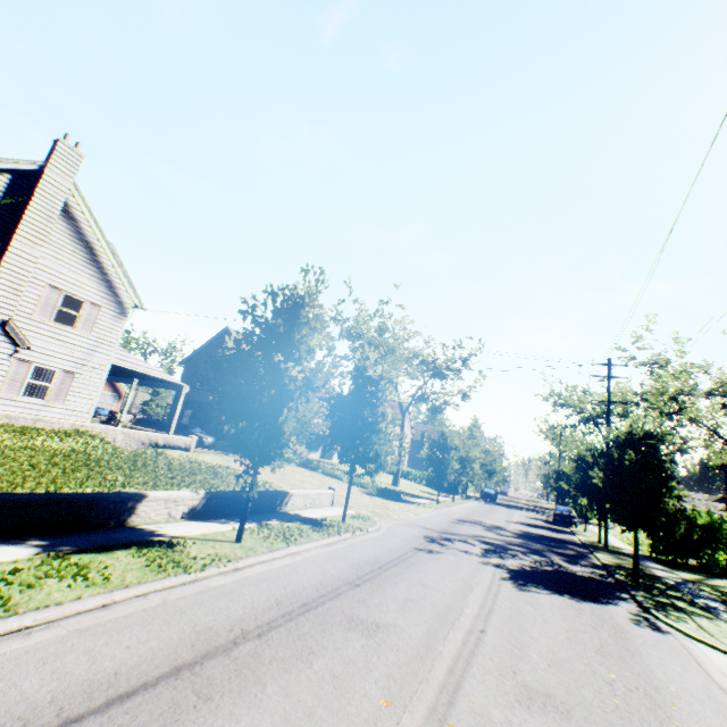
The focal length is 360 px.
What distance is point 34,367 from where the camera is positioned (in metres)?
16.1

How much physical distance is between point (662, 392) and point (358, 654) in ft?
101

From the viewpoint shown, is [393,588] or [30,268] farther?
[30,268]

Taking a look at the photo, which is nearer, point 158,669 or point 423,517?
point 158,669

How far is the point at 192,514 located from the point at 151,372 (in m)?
13.0

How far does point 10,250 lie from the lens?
14.7m

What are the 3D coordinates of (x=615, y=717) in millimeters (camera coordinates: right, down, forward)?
(3447, 4848, 4980)

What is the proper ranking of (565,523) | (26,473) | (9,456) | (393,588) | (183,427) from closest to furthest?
(393,588), (26,473), (9,456), (183,427), (565,523)

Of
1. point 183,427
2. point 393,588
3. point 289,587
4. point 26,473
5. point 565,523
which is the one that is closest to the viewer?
point 289,587

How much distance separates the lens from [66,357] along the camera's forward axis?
1717 centimetres

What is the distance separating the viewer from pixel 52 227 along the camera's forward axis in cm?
1590

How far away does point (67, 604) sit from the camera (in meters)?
5.01

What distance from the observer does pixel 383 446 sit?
49.0 ft

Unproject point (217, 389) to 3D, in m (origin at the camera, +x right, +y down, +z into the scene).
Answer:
(-4.01, 0.70, 9.98)

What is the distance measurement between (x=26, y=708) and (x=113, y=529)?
5775mm

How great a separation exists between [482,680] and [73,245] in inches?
864

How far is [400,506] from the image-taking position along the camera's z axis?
23984 millimetres

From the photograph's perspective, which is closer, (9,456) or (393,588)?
(393,588)

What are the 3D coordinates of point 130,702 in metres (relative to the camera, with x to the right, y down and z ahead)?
(-2.36, 3.43, 3.67)

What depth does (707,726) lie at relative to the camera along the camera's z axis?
5.17 meters

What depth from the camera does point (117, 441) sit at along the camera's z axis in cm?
1934

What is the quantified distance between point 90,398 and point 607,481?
961 inches

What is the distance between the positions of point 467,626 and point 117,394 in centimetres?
4476
